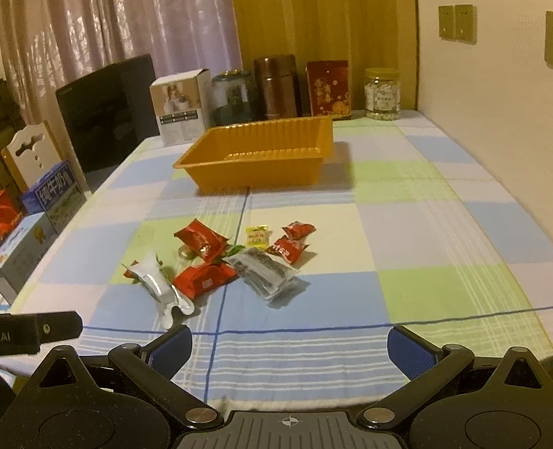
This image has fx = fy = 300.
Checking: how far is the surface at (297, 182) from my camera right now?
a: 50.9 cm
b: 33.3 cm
a
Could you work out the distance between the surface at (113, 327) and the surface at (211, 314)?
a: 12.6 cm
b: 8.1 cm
a
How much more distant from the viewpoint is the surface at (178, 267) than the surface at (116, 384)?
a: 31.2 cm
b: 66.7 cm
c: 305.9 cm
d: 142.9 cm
a
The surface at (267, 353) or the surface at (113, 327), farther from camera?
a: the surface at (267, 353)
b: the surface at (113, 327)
b
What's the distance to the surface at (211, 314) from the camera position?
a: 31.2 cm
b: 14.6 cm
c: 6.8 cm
a
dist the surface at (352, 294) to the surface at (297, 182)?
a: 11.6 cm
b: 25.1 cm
b
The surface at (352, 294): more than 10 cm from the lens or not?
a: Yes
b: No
a
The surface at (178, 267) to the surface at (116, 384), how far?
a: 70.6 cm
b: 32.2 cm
b
